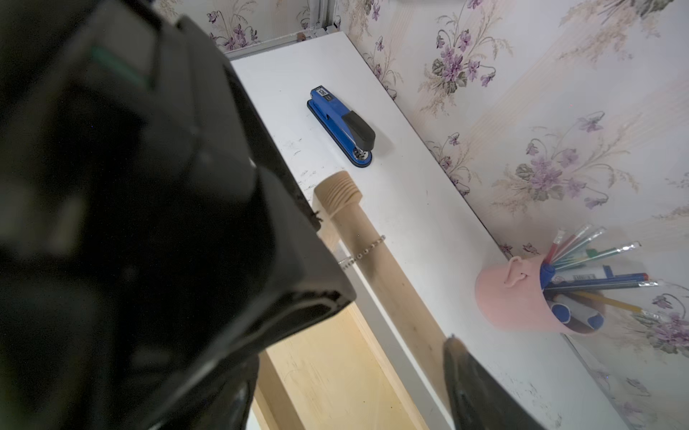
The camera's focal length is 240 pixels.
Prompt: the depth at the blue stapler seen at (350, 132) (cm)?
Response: ~39.3 cm

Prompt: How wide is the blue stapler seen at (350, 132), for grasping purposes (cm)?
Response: ~5.9 cm

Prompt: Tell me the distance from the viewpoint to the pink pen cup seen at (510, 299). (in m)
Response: ~0.324 m

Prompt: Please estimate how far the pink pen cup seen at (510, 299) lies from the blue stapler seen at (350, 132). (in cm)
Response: ~32.2 cm

